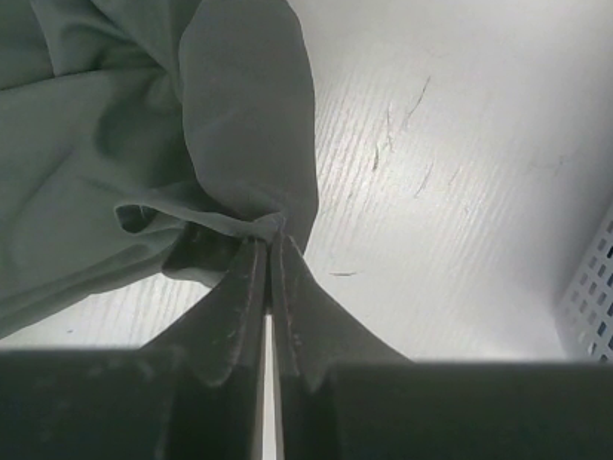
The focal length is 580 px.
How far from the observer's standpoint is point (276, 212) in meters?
0.167

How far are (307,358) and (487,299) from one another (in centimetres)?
28.8

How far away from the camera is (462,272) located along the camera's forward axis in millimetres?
337

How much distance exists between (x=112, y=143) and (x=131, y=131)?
0.011 metres

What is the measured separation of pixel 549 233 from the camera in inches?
13.13

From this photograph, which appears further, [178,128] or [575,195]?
[575,195]

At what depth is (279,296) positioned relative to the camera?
0.103 meters

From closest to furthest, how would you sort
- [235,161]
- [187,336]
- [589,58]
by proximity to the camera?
[187,336] < [235,161] < [589,58]

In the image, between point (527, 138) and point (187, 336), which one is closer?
point (187, 336)

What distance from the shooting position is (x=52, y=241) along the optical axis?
0.971 ft

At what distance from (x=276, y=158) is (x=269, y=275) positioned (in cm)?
9.1

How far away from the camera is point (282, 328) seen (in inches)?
3.56

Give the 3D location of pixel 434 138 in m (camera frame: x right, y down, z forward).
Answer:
(0.068, -0.049, 0.312)

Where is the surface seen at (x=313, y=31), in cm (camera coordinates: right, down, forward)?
(0.4, -10.1, 28.9)

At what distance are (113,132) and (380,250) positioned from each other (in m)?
0.157

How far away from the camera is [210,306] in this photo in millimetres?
97

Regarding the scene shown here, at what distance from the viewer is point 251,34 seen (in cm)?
23.6

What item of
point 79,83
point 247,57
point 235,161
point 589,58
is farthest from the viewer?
point 589,58

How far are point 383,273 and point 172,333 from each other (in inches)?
10.02

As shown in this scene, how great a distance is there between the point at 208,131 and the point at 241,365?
0.147 m

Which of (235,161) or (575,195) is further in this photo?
(575,195)

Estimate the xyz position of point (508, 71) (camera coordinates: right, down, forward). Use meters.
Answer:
(0.105, -0.083, 0.303)

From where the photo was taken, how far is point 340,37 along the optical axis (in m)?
0.291
